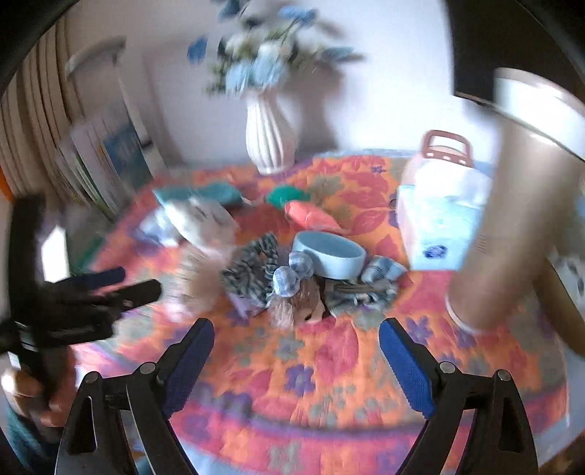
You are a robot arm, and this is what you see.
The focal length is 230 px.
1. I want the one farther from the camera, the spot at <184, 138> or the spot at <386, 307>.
The spot at <184, 138>.
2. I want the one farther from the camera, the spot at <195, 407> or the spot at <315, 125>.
The spot at <315, 125>.
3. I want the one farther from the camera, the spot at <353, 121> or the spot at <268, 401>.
The spot at <353, 121>.
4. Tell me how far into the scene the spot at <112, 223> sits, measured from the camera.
482 mm.
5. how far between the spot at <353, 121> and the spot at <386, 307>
422 mm.
